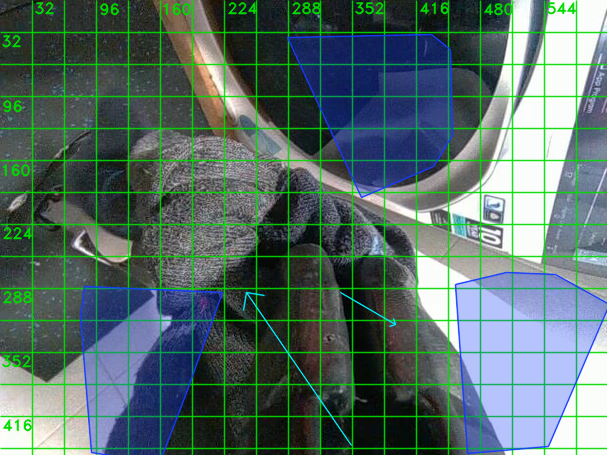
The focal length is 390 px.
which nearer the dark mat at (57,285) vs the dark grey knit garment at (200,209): the dark grey knit garment
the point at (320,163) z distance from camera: 653 mm
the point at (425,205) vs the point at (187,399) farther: the point at (425,205)
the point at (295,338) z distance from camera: 63 mm
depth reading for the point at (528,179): 388 mm
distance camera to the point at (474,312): 521 mm
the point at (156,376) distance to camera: 87 mm
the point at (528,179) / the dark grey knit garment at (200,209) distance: 389 mm
